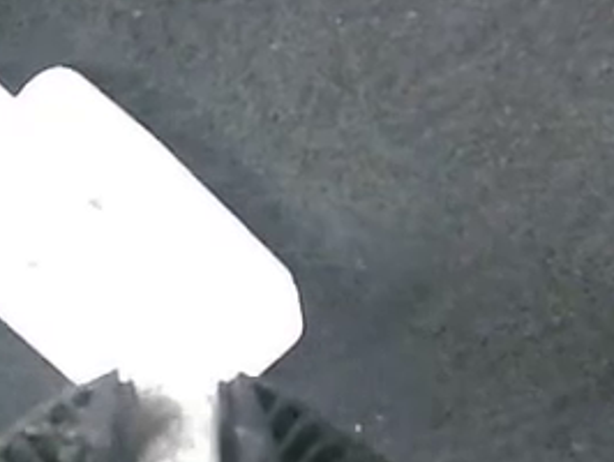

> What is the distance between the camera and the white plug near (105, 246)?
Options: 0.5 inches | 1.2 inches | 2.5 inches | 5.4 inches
5.4 inches
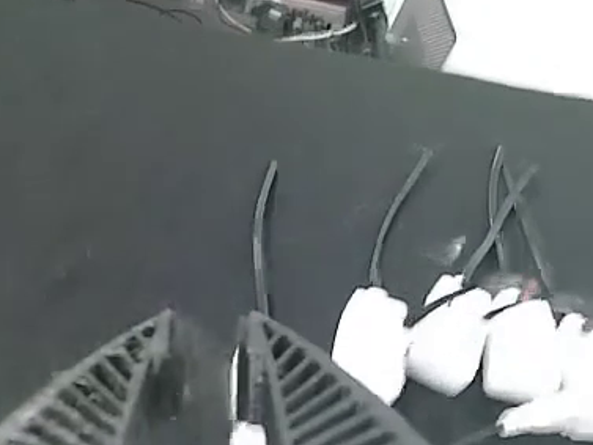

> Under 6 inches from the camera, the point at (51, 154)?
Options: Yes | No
No
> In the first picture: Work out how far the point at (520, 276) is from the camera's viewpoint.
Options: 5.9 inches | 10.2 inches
5.9 inches
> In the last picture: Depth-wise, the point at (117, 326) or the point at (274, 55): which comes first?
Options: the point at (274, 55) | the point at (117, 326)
the point at (117, 326)
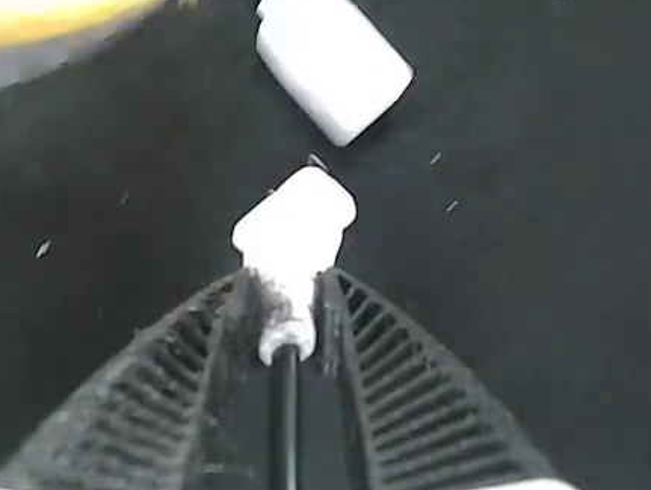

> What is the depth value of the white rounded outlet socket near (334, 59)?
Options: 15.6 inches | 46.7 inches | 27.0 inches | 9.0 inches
9.0 inches
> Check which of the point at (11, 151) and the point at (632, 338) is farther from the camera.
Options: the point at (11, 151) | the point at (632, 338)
the point at (632, 338)
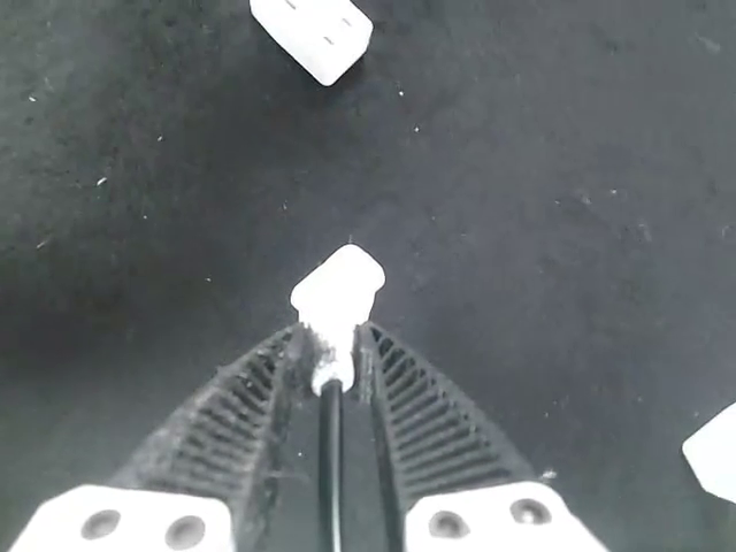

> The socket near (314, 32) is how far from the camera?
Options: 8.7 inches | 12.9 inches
8.7 inches
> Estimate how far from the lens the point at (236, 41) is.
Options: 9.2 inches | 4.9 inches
9.2 inches
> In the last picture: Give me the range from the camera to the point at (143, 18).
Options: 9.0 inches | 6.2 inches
9.0 inches
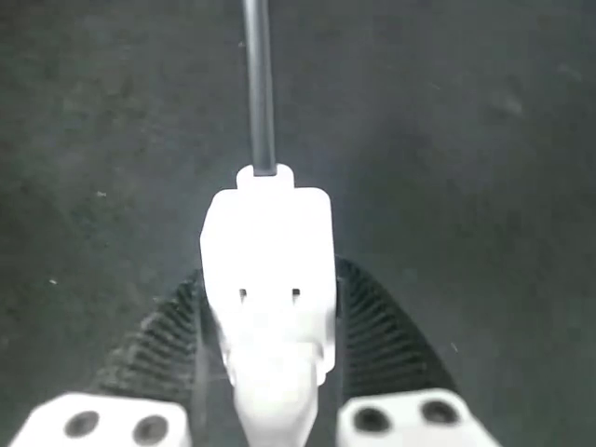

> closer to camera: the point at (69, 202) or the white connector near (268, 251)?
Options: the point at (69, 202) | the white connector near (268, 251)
the white connector near (268, 251)
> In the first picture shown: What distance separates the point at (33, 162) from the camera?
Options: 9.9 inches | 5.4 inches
5.4 inches
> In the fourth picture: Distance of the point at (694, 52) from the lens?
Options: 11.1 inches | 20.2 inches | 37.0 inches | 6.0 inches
11.1 inches
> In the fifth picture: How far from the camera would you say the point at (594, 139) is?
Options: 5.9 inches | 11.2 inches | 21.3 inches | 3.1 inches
5.9 inches
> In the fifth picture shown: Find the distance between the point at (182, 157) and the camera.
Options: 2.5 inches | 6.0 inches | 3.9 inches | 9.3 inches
6.0 inches
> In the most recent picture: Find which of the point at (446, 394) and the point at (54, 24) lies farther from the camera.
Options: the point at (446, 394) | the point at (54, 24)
the point at (54, 24)
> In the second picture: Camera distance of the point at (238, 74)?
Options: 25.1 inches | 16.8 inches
16.8 inches
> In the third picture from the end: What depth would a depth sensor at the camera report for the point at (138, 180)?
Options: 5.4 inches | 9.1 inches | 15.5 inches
9.1 inches
